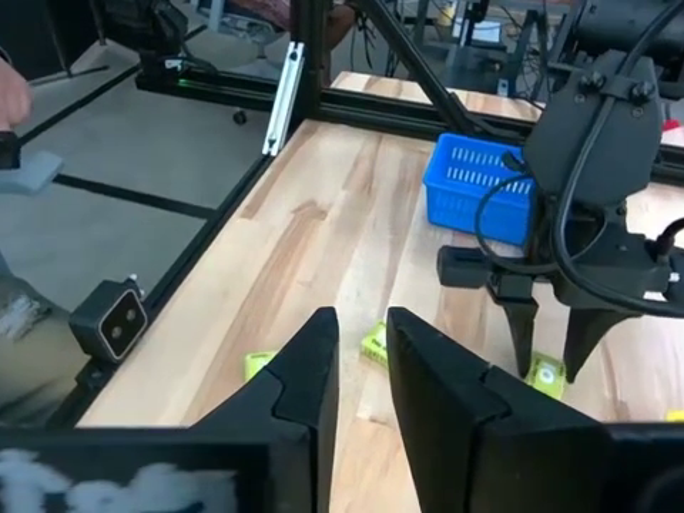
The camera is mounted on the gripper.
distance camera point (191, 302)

16.1 inches.

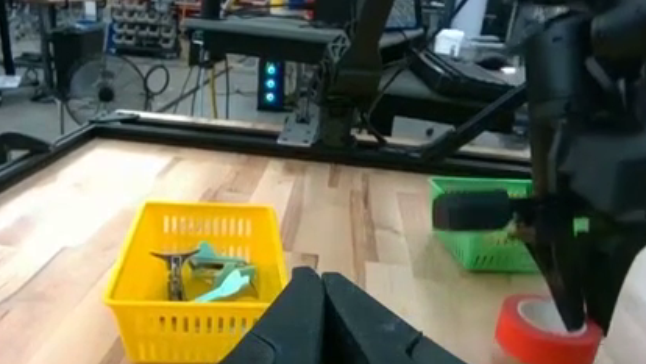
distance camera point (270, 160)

29.5 inches.

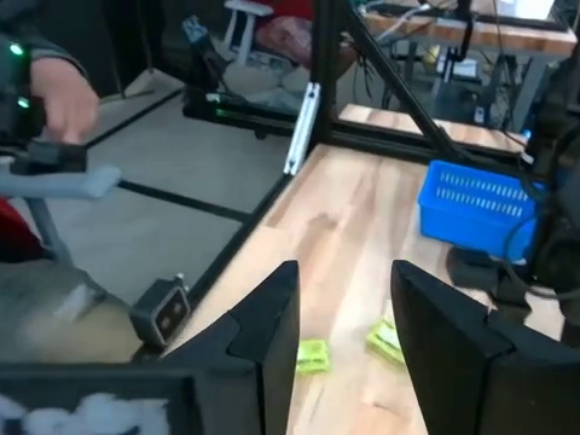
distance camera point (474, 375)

2.5 inches.

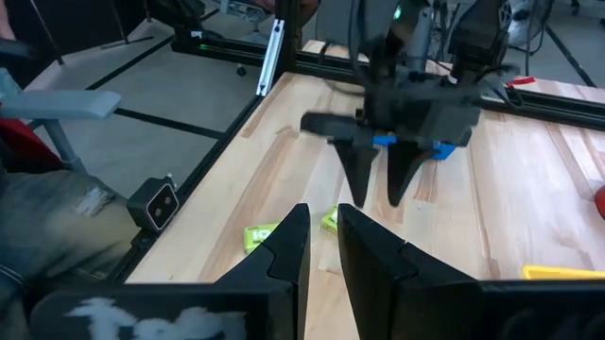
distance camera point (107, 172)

61.7 inches.

